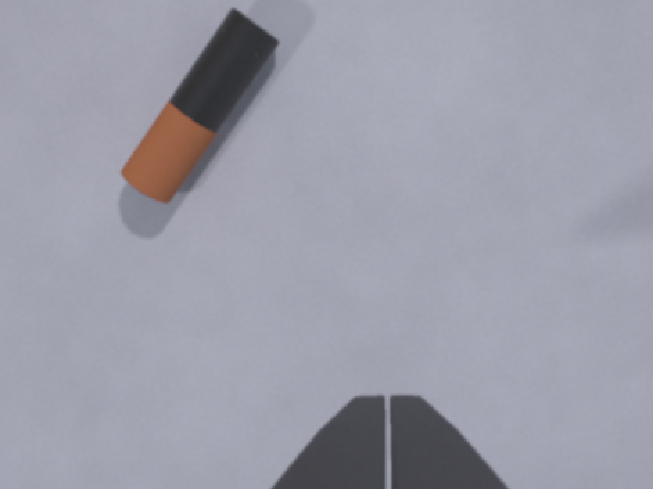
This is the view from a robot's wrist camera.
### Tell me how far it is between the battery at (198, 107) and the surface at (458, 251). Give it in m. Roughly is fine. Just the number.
0.08

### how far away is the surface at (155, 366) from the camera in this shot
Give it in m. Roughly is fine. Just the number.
0.23

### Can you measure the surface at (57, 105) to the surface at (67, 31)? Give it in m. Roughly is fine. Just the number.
0.02

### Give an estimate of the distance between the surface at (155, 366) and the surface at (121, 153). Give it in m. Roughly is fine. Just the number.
0.06

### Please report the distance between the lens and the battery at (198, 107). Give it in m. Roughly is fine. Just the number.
0.20

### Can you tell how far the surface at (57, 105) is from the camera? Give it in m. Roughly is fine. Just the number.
0.22

